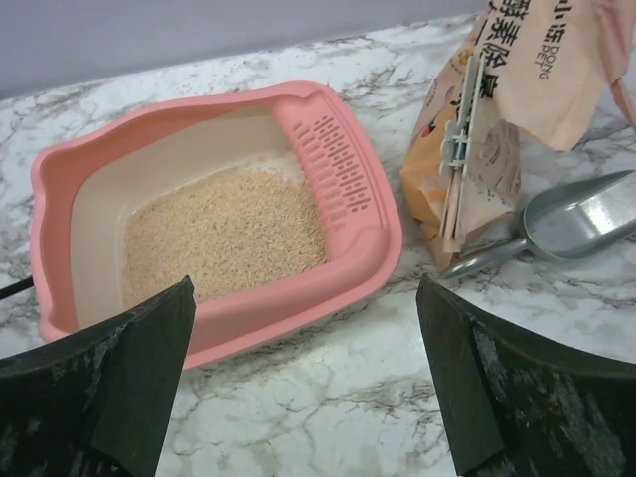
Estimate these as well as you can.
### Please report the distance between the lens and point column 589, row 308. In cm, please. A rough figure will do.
Roughly 40 cm.

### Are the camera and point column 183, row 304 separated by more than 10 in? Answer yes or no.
No.

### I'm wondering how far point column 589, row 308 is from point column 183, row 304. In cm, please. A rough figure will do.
Roughly 42 cm.

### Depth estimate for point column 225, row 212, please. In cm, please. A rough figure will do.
Roughly 50 cm.

